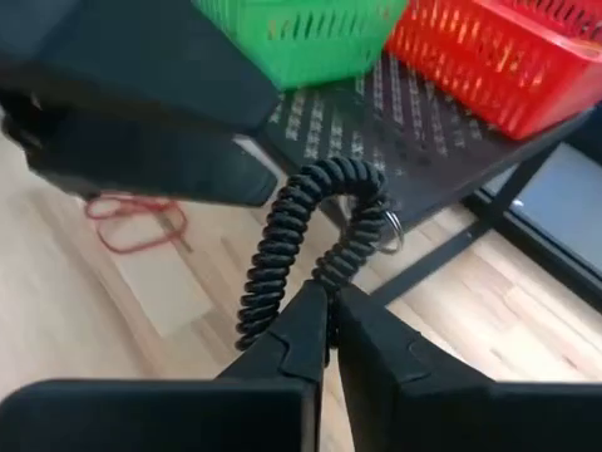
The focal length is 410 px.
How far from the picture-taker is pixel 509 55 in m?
0.205

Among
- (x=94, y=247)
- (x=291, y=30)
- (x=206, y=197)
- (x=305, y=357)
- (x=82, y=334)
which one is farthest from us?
(x=94, y=247)

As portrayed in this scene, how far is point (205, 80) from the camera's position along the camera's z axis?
0.237 feet

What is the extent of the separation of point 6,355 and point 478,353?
12.32 inches

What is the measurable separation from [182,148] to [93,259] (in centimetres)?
21.5

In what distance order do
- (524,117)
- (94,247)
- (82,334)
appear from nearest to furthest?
(524,117)
(82,334)
(94,247)

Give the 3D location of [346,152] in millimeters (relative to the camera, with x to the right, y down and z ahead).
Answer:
(22, -36, 202)

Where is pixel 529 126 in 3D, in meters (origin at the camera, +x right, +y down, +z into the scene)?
(0.122, -0.053, 0.217)

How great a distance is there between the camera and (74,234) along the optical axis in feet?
1.014

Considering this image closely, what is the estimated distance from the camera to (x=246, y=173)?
0.121m

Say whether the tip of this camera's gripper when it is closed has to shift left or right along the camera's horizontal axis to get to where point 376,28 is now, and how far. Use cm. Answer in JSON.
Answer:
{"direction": "right", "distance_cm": 3.2}

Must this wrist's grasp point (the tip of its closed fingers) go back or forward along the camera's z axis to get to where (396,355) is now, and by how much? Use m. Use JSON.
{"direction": "back", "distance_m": 0.043}

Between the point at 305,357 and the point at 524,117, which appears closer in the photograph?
the point at 305,357

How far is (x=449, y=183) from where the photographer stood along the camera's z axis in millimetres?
198

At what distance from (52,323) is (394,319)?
26.0 centimetres

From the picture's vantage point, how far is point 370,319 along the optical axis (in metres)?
0.081

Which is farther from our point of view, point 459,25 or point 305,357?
point 459,25

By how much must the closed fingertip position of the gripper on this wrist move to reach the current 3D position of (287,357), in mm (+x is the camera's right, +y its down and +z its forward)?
(-12, 2, -44)

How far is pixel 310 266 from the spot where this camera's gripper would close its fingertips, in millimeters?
212

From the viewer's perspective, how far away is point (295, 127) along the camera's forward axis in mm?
208

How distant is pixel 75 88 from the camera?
0.224 ft

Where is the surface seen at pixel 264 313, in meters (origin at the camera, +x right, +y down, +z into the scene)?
(-0.009, 0.022, 0.104)

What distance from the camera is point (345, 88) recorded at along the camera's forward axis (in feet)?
0.785

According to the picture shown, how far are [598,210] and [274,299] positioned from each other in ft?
7.004

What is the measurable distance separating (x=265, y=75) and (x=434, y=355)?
5.8 centimetres

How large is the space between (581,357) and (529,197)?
1.681 m

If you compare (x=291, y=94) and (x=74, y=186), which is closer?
(x=74, y=186)
